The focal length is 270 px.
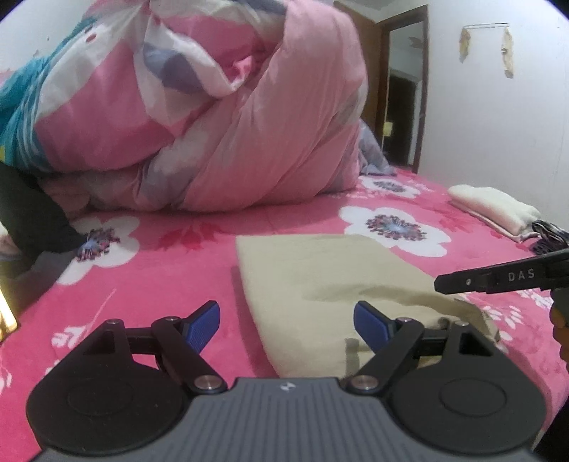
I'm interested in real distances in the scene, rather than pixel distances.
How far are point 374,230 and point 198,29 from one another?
1.635 feet

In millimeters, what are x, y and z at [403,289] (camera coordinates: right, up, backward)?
(119, -48, -246)

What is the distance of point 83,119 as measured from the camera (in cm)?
32.9

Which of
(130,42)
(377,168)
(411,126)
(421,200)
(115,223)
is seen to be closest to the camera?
(130,42)

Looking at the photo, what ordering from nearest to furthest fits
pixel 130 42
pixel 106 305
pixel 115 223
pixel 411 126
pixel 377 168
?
1. pixel 106 305
2. pixel 130 42
3. pixel 115 223
4. pixel 377 168
5. pixel 411 126

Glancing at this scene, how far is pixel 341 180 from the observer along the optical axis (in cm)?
68.7

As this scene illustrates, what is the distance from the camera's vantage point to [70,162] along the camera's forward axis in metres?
0.385

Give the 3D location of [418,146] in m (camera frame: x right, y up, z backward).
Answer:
(1.217, 0.878, -2.108)

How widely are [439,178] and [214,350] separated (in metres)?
2.143

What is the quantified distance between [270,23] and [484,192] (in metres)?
0.782

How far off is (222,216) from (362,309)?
17.39 inches

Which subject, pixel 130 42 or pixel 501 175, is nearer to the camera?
pixel 130 42

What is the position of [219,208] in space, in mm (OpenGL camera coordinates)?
(-133, 68, -514)

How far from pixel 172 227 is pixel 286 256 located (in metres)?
0.277

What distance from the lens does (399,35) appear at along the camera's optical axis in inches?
82.98

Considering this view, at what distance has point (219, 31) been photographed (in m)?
0.313

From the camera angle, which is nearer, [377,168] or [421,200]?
[421,200]

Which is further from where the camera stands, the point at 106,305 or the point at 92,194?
the point at 92,194

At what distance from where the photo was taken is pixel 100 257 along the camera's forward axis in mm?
354

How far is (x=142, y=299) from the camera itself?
0.281 m

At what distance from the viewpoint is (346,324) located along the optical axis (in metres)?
0.198

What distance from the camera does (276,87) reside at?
36.9cm

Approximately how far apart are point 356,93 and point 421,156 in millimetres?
1946
